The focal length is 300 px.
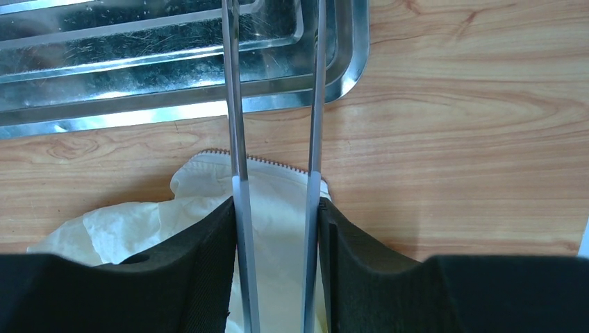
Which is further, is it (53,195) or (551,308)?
(53,195)

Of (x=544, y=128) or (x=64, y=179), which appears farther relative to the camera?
(x=64, y=179)

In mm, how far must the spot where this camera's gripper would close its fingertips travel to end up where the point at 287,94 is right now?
87

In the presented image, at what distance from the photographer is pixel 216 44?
0.666 feet

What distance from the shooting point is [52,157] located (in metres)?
0.245

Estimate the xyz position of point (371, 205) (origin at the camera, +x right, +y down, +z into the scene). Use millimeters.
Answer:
(64, 33, 237)

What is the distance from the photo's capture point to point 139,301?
0.053 m

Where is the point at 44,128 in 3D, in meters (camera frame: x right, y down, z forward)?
(-0.190, -0.028, 0.227)

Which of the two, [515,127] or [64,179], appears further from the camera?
[64,179]

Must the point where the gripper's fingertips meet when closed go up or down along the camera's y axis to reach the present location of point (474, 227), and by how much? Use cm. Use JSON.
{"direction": "down", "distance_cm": 3.1}

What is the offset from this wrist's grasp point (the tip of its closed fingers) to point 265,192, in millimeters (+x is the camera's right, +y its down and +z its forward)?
(-13, 0, 64)

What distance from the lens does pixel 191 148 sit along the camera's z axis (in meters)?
0.232

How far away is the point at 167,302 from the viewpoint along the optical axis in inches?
2.50

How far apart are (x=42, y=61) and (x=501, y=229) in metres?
0.372

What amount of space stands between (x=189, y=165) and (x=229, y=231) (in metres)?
0.116

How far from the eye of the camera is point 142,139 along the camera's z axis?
233mm

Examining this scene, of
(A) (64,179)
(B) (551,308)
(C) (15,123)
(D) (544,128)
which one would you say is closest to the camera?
(B) (551,308)

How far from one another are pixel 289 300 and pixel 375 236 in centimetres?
8.7

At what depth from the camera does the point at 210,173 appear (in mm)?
226

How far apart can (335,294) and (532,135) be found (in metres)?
0.200

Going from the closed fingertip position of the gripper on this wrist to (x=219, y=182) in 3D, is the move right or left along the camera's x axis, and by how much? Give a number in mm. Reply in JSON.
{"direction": "left", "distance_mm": 49}

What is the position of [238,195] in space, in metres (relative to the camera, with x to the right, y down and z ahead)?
(-0.025, 0.015, 0.141)

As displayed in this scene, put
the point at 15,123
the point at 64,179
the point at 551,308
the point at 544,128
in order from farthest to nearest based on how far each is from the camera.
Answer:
the point at 64,179
the point at 15,123
the point at 544,128
the point at 551,308

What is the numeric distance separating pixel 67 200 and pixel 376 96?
0.273 metres

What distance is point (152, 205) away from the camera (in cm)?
19.4

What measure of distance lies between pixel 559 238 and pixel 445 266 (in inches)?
11.06

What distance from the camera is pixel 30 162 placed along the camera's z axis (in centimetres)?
24.8
